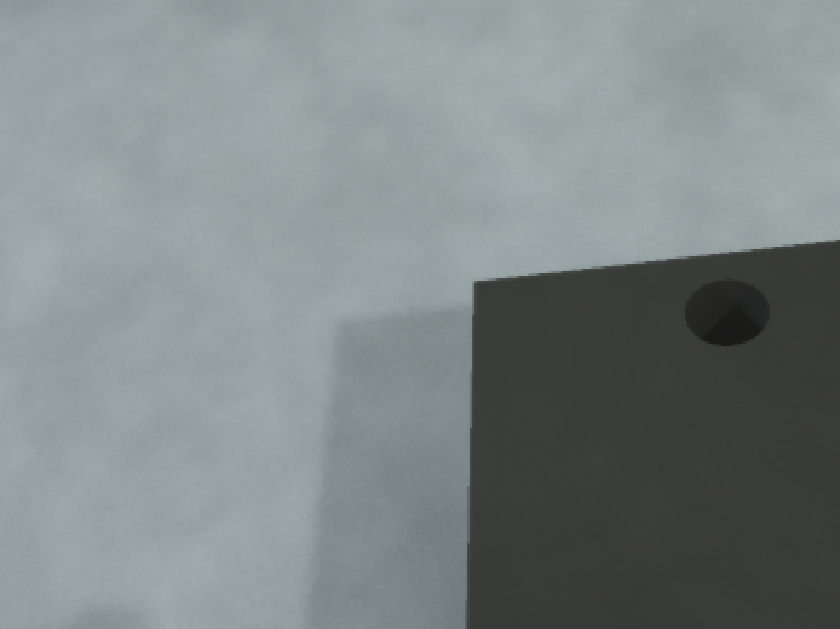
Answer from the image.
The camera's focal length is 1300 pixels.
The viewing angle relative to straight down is 41°.
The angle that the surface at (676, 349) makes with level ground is 0°.
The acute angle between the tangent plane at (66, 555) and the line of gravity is 90°.
